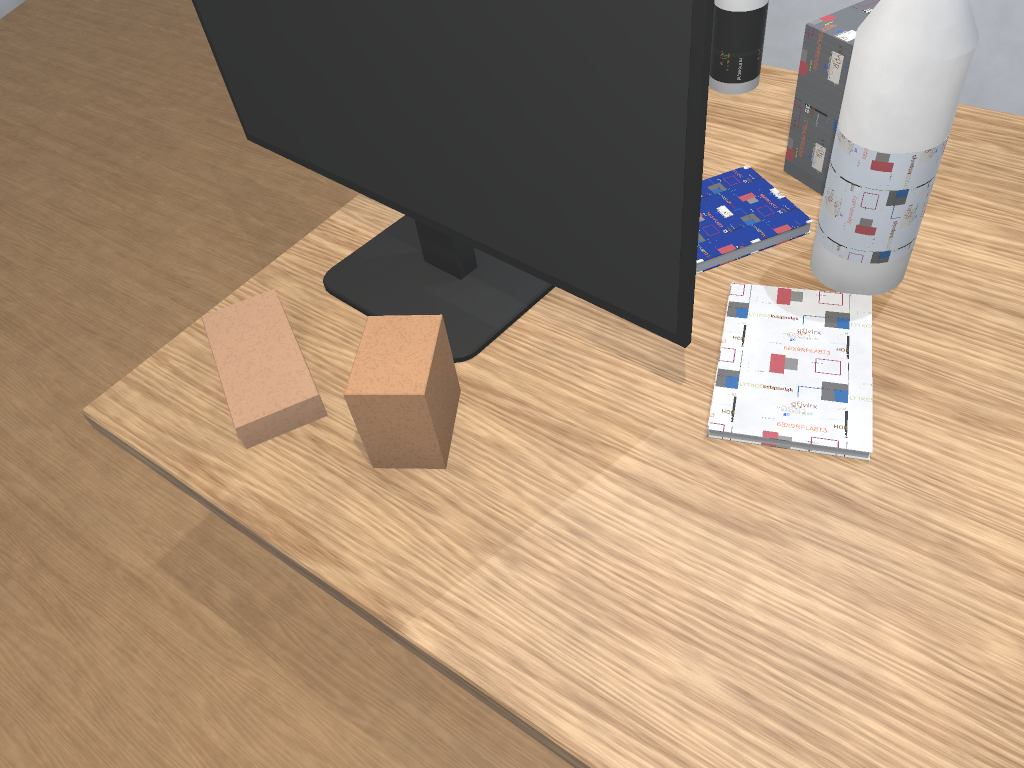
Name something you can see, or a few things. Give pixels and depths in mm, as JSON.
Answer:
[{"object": "book", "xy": [795, 371], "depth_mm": 702}, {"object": "box", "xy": [262, 369], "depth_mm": 752}]

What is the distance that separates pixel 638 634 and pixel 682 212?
0.976 feet

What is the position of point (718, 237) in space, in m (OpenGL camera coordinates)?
(0.213, 0.151, -0.830)

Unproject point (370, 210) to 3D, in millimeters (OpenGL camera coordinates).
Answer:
(-169, 207, -961)

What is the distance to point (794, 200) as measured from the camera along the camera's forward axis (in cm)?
88.0

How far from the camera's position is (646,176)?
557 millimetres

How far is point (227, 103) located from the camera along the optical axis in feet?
9.609

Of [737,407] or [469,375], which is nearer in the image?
[737,407]

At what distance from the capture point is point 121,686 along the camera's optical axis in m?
1.450

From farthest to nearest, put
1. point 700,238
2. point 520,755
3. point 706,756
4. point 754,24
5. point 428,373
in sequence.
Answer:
point 520,755 > point 754,24 > point 700,238 > point 428,373 > point 706,756

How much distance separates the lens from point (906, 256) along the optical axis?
74.7 centimetres

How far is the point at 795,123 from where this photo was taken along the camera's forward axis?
86.7cm

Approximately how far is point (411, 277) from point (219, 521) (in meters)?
1.040

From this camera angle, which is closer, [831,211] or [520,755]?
[831,211]

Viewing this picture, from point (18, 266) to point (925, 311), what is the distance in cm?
248.0

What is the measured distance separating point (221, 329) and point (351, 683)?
837mm

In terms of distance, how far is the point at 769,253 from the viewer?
0.826m

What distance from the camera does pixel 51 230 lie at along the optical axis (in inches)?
98.14
